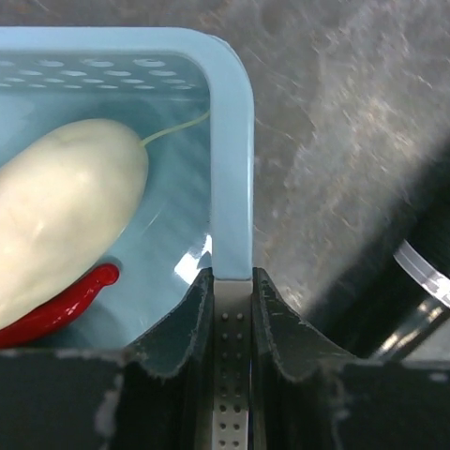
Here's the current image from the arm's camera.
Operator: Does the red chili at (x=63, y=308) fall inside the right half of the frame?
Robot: no
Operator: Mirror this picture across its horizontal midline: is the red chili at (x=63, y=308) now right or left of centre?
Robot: left
